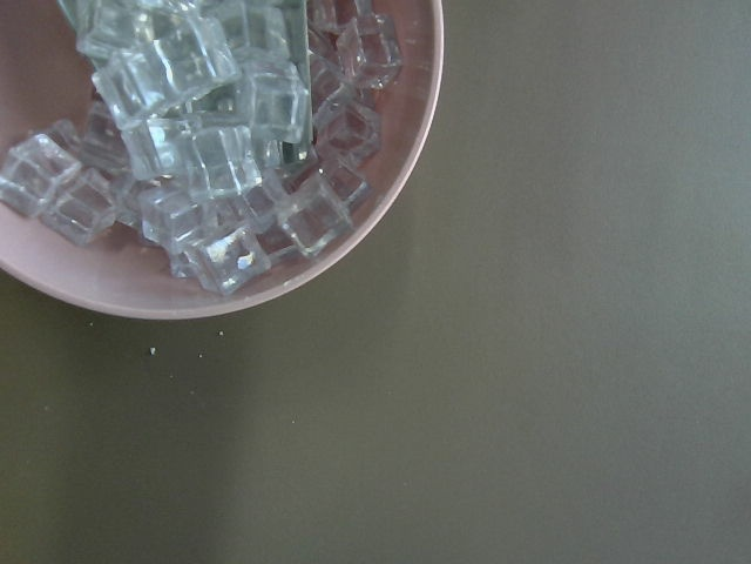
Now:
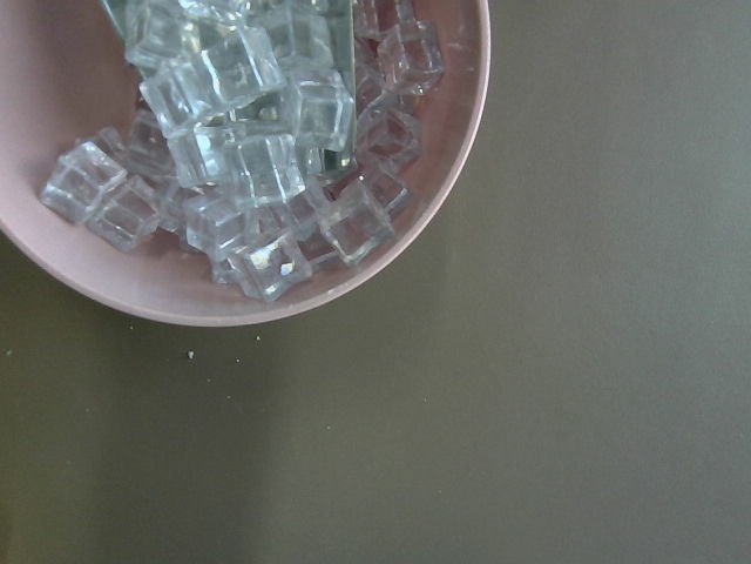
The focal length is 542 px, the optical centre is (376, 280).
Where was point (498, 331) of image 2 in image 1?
[460, 324]
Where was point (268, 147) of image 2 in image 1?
[221, 138]
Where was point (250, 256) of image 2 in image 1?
[206, 249]
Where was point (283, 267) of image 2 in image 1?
[240, 259]
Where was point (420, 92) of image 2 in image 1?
[379, 85]
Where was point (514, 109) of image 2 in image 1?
[475, 104]
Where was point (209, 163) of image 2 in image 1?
[163, 155]
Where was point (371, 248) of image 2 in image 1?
[329, 240]
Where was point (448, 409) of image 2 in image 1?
[412, 401]
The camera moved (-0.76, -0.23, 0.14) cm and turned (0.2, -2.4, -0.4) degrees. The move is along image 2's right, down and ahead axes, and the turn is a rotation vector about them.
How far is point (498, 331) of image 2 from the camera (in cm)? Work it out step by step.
Same point in image 1: (460, 324)
Lens distortion: small
Corrected for the turn = (460, 324) rotated by (-0.2, 2.4, 0.4) degrees = (483, 327)
Shift in x = 483 - 498 = -15 px
Pixels from centre = 483 - 376 = 107 px
Depth = (focal length * move right - pixels from centre * move ahead) / shift = (542 * (-0.76) - 107 * 0.14) / (-15) = (-411.92 - 14.98) / (-15) = -426.9 / (-15) = 28.5 cm
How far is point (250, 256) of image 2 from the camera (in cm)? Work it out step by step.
Same point in image 1: (206, 249)
Lens distortion: small
Corrected for the turn = (206, 249) rotated by (-0.2, 2.4, 0.4) degrees = (231, 250)
Shift in x = 231 - 250 = -19 px
Pixels from centre = 231 - 376 = -145 px
Depth = (focal length * move right - pixels from centre * move ahead) / shift = (542 * (-0.76) - (-145) * 0.14) / (-19) = (-411.92 - (-20.3)) / (-19) = -391.62 / (-19) = 20.6 cm
